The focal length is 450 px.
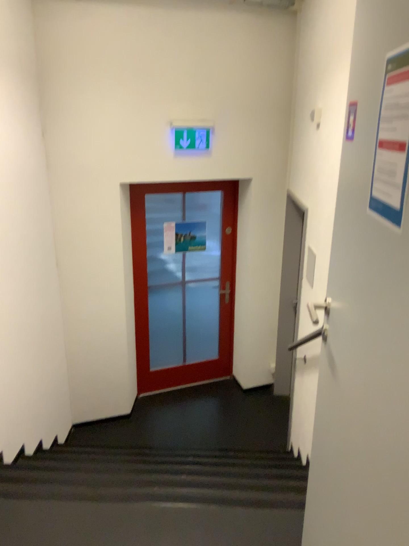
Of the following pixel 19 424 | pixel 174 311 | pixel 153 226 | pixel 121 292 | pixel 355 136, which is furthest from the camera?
pixel 174 311

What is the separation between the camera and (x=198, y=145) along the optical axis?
11.8 ft

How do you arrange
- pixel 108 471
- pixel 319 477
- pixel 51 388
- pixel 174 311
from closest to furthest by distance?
pixel 319 477 → pixel 108 471 → pixel 51 388 → pixel 174 311

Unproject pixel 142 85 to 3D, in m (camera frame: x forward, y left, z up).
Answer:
(3.34, 0.45, 1.35)

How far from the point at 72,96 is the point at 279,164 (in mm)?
1771

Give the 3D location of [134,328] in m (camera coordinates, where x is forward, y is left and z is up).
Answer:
(4.18, 0.65, -0.57)

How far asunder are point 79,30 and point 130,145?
2.74 feet

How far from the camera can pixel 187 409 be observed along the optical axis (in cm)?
421

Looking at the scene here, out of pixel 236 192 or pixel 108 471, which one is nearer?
pixel 108 471

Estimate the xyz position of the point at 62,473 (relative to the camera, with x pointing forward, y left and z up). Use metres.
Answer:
(2.28, 0.72, -1.05)

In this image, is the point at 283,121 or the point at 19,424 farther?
the point at 283,121

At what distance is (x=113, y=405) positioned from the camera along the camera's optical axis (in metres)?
4.03

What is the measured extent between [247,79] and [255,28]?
38 centimetres

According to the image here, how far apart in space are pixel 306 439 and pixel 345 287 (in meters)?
2.15

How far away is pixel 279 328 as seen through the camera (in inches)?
169

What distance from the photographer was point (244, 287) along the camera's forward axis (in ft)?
14.2

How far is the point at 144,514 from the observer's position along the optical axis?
6.13ft

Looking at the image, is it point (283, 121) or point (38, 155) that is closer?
point (38, 155)

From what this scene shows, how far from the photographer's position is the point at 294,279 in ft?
10.6

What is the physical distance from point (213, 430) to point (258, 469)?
57.5 inches

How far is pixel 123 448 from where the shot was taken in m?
3.62

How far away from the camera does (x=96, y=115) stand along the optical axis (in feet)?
10.8

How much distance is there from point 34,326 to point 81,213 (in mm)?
933
